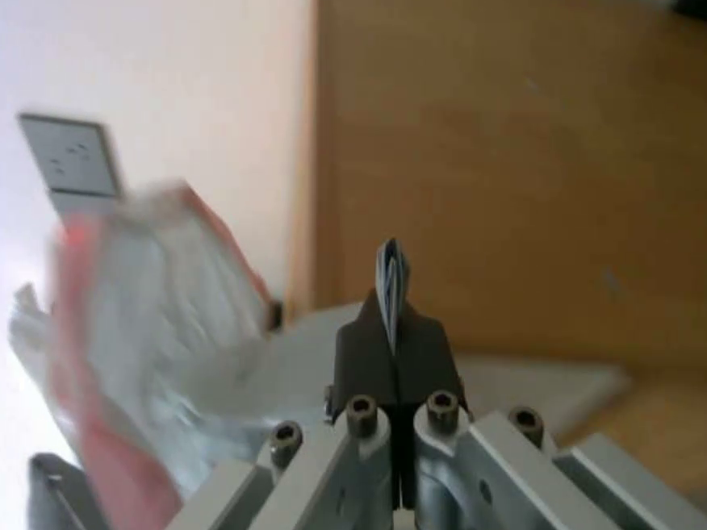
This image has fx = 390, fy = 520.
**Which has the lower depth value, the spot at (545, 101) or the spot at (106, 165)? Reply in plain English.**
I'd say the spot at (545, 101).

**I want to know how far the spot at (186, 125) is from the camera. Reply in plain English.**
Roughly 18.8 inches.

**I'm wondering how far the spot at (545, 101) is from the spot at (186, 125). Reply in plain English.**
The distance is about 15.6 inches.

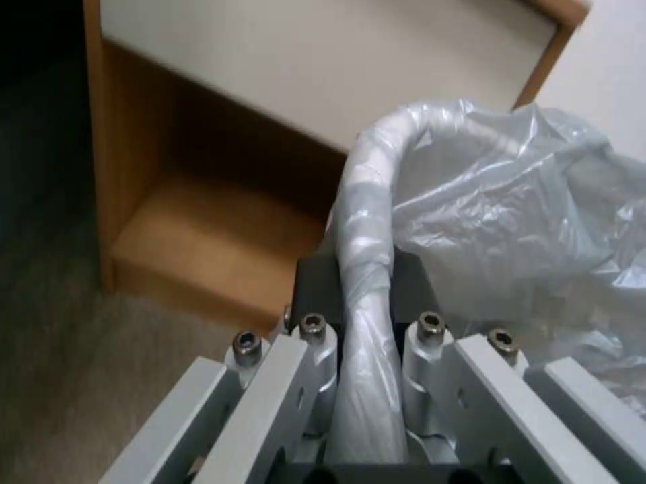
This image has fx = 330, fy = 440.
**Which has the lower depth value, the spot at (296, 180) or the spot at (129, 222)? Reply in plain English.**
I'd say the spot at (129, 222).

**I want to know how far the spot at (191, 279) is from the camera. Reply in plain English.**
Roughly 17.5 inches.

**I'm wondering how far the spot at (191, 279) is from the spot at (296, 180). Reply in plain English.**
The distance is about 10.9 inches.

